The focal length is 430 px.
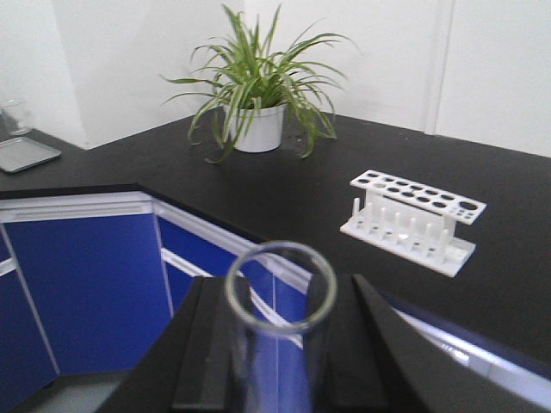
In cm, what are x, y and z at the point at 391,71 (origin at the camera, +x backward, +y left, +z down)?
(-129.0, -34.8, -36.6)

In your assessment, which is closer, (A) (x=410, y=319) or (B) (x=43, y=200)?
(A) (x=410, y=319)

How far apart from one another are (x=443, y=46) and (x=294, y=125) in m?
0.481

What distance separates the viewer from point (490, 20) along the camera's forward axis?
1.075 meters

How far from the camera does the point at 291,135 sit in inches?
50.74

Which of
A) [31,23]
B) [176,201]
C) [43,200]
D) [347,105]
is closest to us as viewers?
[176,201]

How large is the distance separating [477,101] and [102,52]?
1.031 meters

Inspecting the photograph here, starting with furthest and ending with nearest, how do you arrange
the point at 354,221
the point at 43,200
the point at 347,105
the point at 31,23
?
the point at 347,105
the point at 31,23
the point at 43,200
the point at 354,221

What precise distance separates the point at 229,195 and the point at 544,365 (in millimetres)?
647

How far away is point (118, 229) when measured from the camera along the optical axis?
111.2cm

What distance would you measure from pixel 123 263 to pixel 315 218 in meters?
0.598

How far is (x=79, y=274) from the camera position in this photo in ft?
3.834

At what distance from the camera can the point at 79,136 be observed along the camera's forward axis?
3.979 feet

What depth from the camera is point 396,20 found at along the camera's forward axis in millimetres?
1222

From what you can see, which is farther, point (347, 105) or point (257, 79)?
point (347, 105)

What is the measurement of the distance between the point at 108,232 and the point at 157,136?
34.5cm

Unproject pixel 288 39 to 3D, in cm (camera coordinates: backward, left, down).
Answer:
(-147.5, -4.5, -53.2)

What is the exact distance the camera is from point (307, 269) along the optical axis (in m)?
0.110

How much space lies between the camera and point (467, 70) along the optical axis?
3.787ft

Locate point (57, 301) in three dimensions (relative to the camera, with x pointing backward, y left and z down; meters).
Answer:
(-1.208, 0.617, 0.308)

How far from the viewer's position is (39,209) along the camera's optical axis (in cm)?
106.1

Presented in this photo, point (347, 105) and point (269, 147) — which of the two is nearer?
point (269, 147)

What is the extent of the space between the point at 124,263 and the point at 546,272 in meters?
0.976
